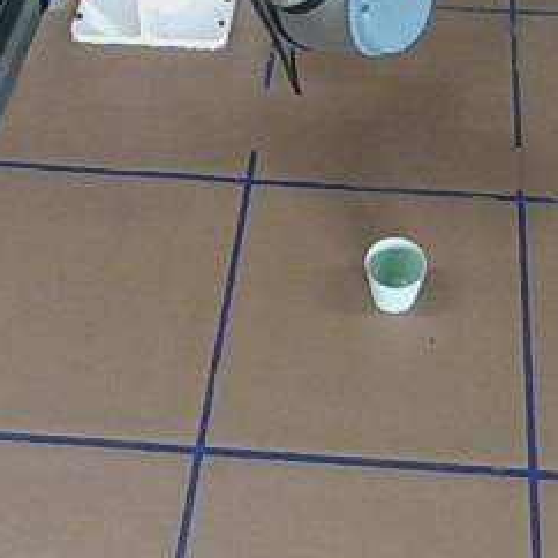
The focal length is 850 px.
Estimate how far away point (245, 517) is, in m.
0.978
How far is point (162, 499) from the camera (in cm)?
98.8
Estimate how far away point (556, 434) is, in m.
1.029
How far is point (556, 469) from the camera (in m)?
1.009
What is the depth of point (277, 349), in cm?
109.8
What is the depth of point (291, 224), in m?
1.208
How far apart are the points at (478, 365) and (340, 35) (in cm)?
47.7
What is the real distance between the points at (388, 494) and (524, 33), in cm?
81.3
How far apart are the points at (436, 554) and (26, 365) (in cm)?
56.0
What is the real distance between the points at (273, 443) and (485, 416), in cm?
26.1
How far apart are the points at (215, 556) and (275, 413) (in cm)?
17.6
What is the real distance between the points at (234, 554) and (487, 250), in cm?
51.5
